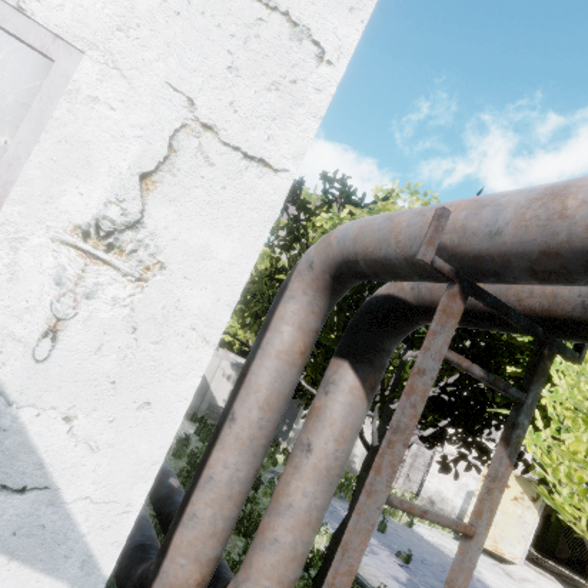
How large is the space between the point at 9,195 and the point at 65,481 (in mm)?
2096

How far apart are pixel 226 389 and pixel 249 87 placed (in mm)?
20652

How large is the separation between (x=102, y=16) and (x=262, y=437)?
148 inches

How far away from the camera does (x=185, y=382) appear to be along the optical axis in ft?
11.8

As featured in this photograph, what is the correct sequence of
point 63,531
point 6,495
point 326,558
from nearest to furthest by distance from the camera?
point 6,495 < point 63,531 < point 326,558

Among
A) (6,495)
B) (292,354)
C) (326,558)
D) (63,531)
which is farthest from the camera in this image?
(326,558)

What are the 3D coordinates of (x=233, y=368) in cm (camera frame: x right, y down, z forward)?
(-317, 384, 2320)

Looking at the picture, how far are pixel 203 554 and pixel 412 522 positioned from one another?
19.6m

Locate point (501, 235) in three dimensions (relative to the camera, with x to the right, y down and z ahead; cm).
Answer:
(116, -33, 280)

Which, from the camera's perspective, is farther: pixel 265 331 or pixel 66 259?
pixel 265 331

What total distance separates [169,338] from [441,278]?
2.06m

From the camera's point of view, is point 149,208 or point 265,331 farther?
point 265,331

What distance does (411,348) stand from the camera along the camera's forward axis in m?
8.83

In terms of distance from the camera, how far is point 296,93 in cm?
395

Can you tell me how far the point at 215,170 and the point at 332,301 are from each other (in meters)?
1.79

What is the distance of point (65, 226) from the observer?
10.2 feet

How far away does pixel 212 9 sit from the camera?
357 centimetres

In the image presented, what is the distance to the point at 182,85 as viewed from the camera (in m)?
3.48

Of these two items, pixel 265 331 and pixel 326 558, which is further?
pixel 326 558

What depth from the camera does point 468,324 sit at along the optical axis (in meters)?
4.25

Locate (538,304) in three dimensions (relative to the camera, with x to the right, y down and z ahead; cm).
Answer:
(174, 8, 356)

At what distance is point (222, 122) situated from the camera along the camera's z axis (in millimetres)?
3644

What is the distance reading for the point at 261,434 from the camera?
14.4 ft
